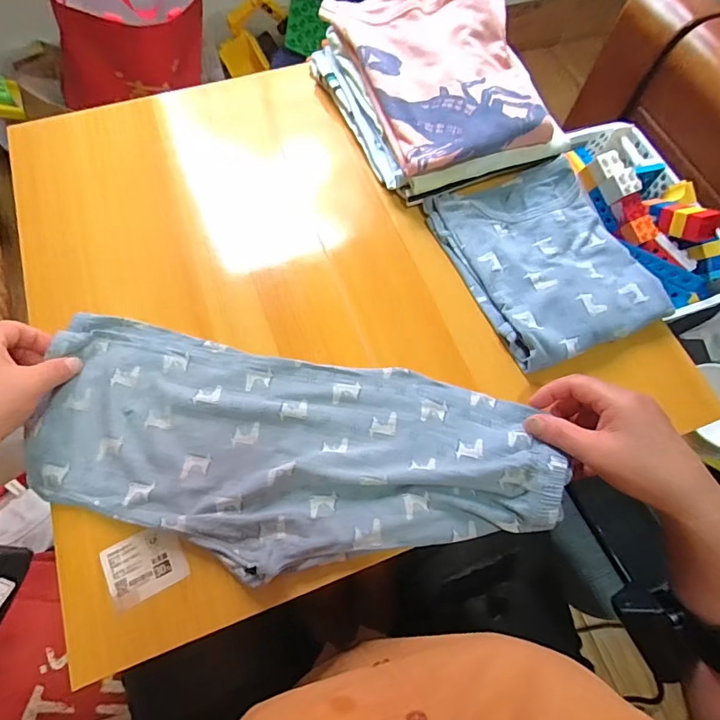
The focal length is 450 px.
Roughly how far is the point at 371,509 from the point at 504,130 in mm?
403

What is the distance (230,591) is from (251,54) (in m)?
1.127

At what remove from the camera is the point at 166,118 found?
1.826 ft

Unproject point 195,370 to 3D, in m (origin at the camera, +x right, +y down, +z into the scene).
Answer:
(-0.152, 0.009, 0.420)

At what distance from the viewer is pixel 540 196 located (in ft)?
1.651

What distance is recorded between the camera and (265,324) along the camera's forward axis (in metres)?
0.446

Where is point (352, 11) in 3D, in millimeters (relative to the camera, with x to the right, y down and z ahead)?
(-9, -419, 545)

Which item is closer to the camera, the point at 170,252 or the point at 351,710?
the point at 351,710

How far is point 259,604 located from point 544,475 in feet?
0.803

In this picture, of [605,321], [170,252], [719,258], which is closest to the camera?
[605,321]

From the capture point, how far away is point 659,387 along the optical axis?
450 mm

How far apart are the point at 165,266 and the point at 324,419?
238 mm

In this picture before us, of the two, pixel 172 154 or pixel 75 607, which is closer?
pixel 75 607

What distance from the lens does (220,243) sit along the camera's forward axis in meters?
0.486

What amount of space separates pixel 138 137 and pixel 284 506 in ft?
1.545

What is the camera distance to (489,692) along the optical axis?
0.254m

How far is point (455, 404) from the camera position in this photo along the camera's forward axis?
41.5cm

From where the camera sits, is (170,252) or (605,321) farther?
(170,252)

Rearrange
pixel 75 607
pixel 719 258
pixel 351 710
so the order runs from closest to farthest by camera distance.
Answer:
pixel 351 710, pixel 75 607, pixel 719 258

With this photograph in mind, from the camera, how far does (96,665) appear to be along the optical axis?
0.330 metres

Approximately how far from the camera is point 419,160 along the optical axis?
0.470m

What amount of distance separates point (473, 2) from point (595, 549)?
0.667m

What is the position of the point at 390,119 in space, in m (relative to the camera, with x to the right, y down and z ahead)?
(0.034, -0.263, 0.497)
